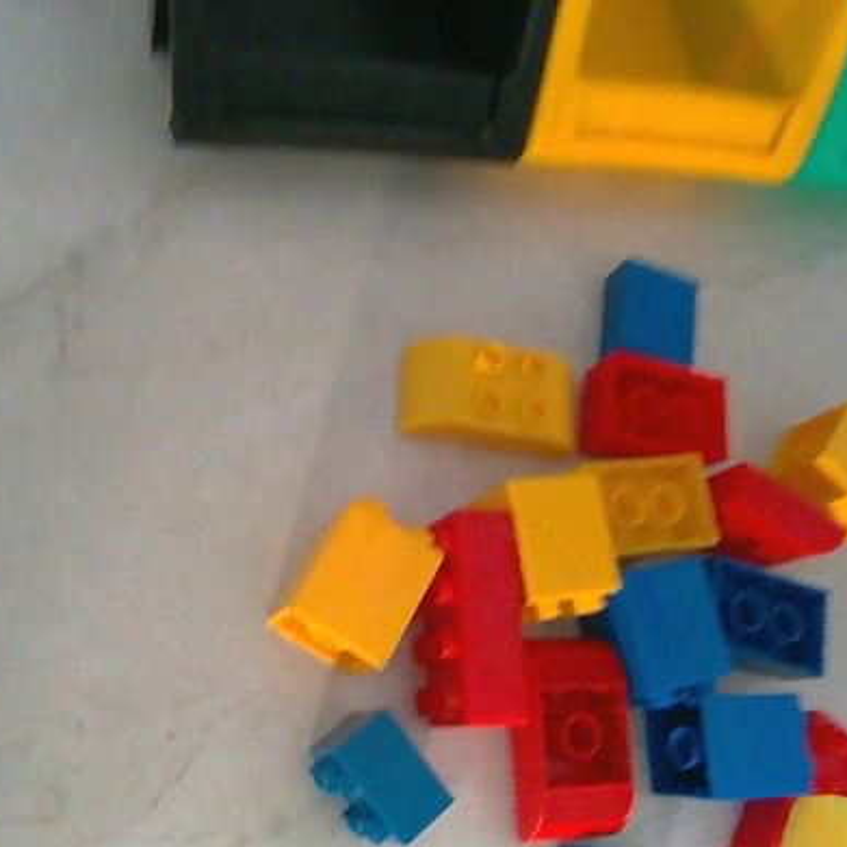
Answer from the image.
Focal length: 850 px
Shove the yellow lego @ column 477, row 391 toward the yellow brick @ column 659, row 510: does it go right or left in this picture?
right
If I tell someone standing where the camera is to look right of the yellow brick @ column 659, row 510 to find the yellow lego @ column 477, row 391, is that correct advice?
no
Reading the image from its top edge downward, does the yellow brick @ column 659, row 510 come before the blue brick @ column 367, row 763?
yes
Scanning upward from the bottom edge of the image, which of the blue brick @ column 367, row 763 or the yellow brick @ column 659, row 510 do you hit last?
the yellow brick
